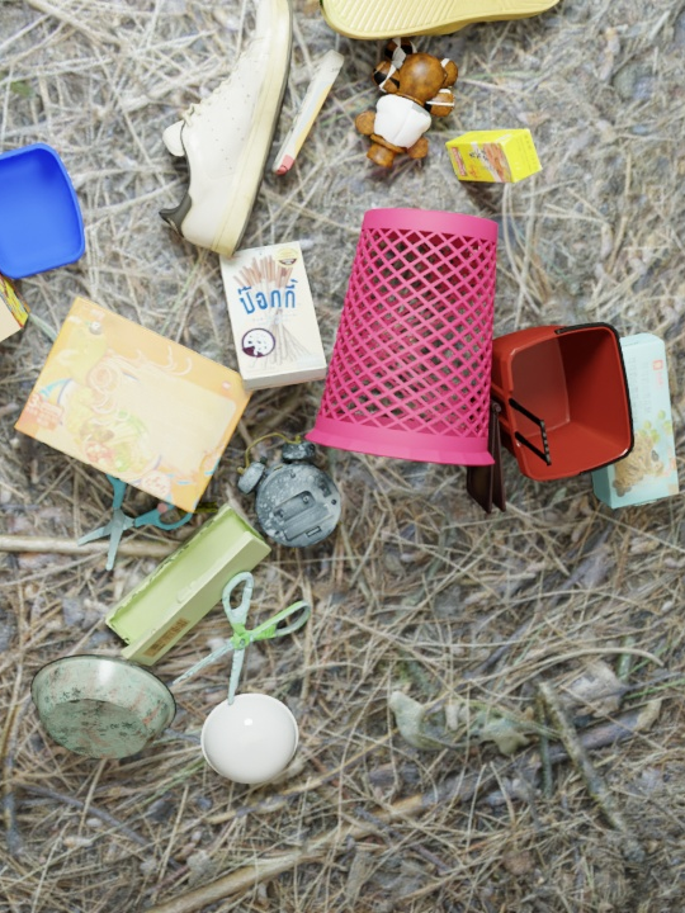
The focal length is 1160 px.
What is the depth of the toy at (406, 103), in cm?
111.9
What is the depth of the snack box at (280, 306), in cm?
113.1
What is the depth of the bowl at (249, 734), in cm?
129.3
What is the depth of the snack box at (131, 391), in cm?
115.8
